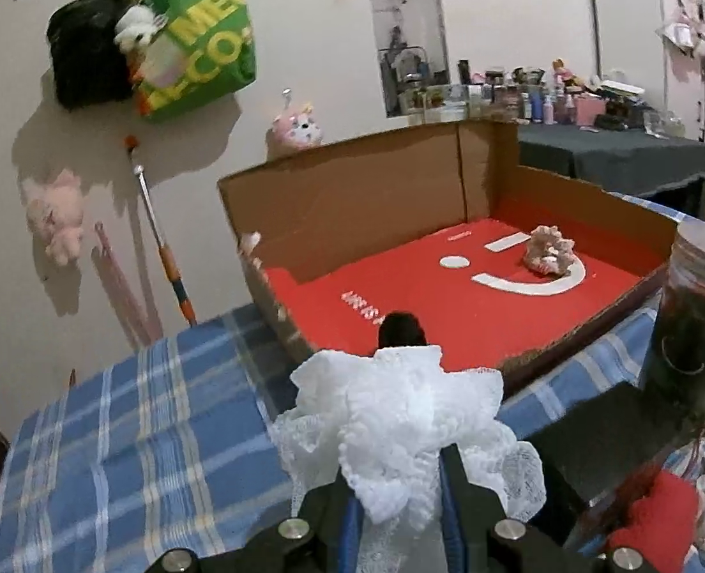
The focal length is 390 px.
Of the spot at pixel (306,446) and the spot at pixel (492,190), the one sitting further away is the spot at pixel (492,190).
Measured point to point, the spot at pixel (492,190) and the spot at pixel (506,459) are 45.0 centimetres apart.
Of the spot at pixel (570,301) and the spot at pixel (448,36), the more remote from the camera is the spot at pixel (448,36).
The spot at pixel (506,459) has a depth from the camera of 11.3 centimetres.
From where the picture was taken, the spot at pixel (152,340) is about 117.4 centimetres away.
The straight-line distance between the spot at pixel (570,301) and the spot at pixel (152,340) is 122.4 centimetres.
